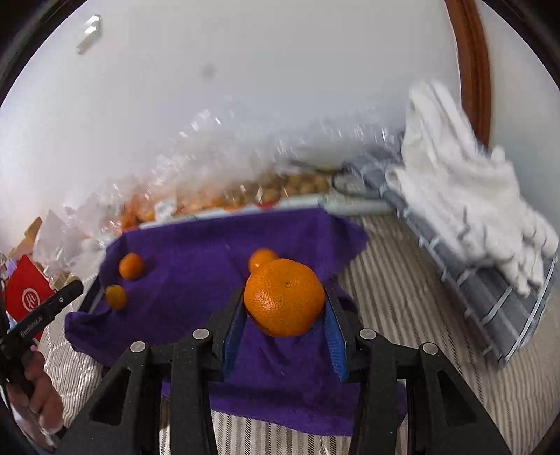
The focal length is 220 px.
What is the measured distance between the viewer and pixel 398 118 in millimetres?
285

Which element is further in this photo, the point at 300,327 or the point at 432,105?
the point at 432,105

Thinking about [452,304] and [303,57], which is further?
[303,57]

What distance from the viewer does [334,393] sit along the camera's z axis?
0.121 metres

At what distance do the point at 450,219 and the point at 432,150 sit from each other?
3.11 inches

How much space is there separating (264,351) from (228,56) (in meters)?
0.424

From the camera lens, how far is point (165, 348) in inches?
2.70

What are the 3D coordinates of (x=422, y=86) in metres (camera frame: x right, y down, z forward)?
(0.174, -0.190, 0.178)

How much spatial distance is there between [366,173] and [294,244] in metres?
0.125

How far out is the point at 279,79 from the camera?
0.289 m

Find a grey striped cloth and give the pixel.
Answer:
(490, 301)

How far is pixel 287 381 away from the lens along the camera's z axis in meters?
0.134

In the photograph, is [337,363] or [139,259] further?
[139,259]

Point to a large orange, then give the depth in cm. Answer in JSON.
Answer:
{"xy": [284, 297], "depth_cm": 9.7}

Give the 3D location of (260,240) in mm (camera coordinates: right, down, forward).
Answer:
(-27, 3, 252)

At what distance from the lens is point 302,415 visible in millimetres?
111

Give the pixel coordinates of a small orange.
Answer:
(261, 258)

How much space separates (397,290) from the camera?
181 mm

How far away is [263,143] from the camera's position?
286 millimetres

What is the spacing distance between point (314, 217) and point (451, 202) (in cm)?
14.5
